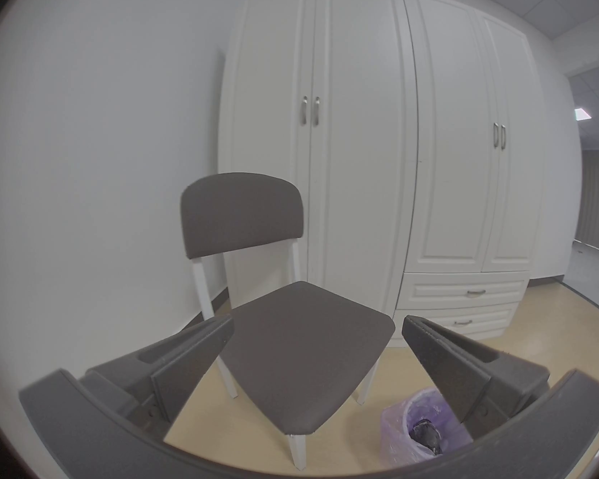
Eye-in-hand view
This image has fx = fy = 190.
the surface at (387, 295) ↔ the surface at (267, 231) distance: 56.9 centimeters.
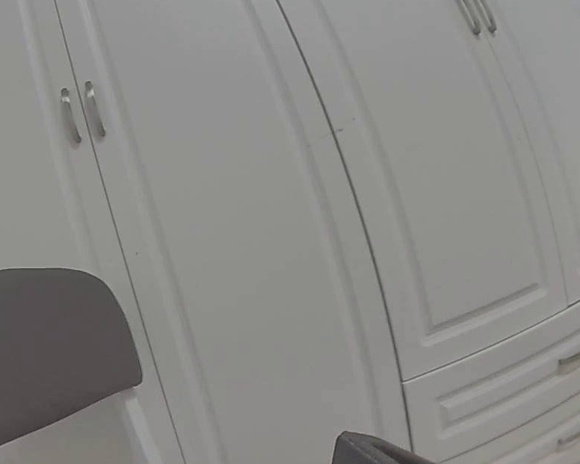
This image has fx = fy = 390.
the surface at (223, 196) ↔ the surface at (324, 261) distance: 19.7 centimeters.
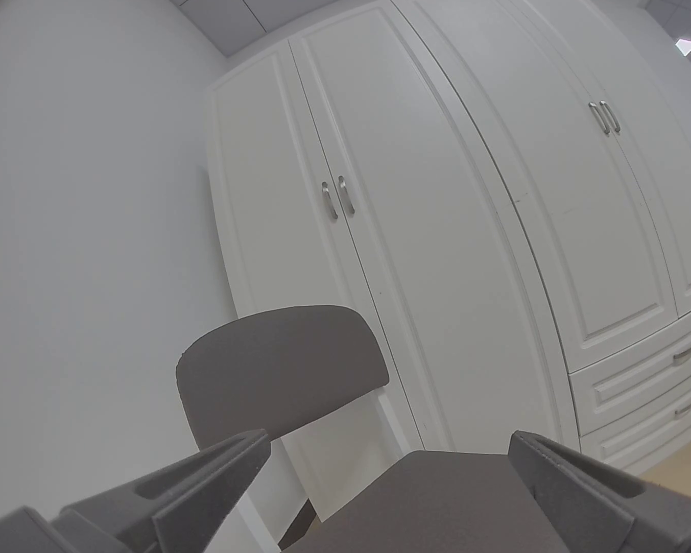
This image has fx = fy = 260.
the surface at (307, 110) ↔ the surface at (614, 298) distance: 99.1 centimeters.
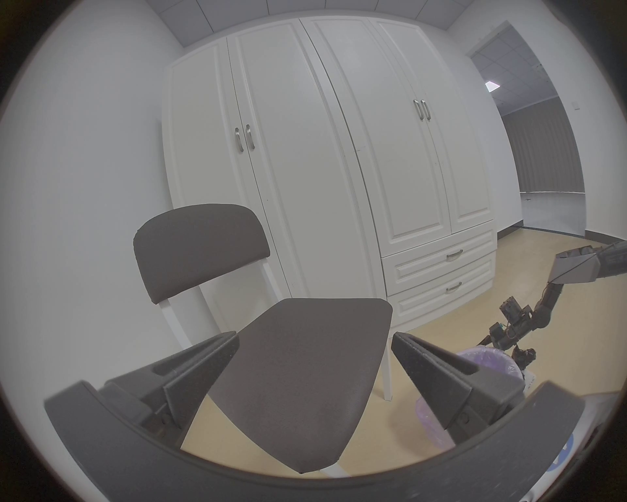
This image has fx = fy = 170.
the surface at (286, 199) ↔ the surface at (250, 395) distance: 58.8 centimeters.
